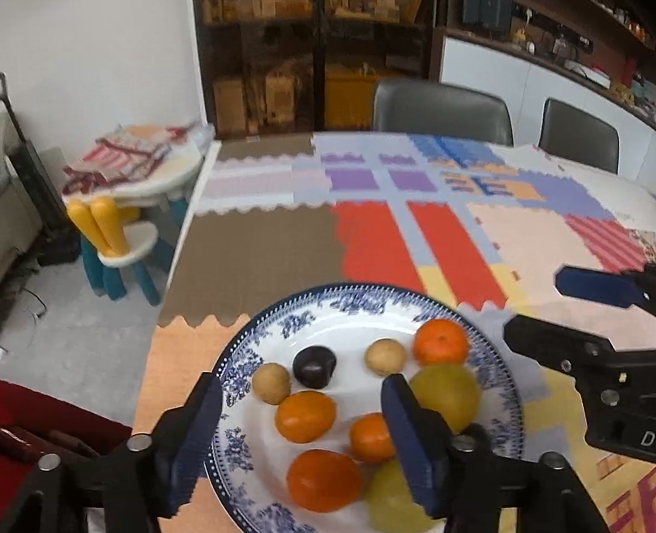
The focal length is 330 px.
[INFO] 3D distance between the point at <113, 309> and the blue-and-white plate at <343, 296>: 51in
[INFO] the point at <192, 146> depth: 43in
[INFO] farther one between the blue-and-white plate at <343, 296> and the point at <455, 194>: the point at <455, 194>
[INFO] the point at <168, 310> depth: 10in
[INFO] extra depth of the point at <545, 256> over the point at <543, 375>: 5in
